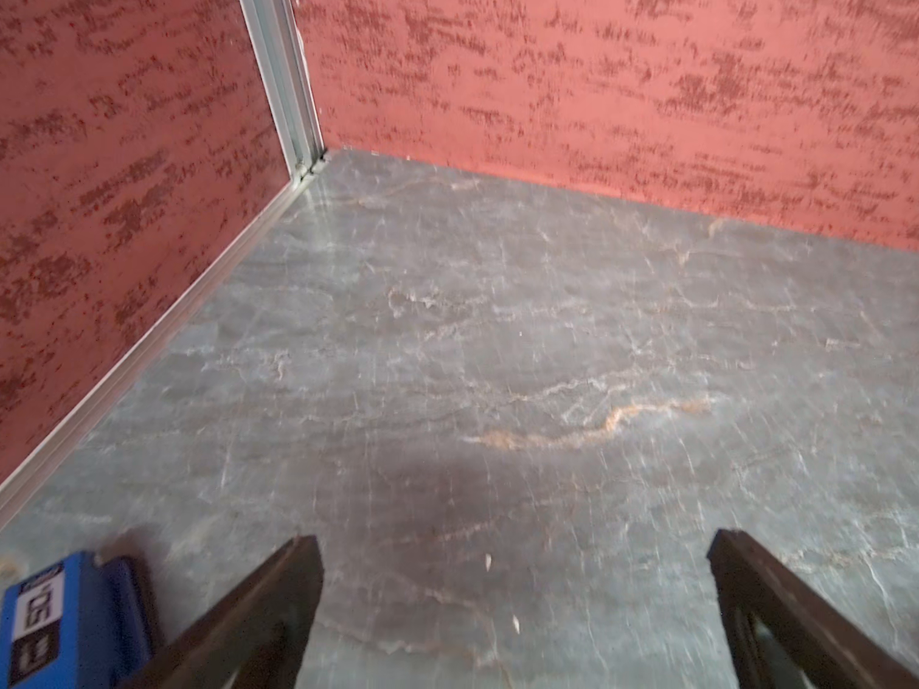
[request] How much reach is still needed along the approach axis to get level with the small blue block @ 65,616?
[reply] 2.6cm
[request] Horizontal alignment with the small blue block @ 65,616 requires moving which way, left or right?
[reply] left
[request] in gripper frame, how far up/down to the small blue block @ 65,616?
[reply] 7.0cm down
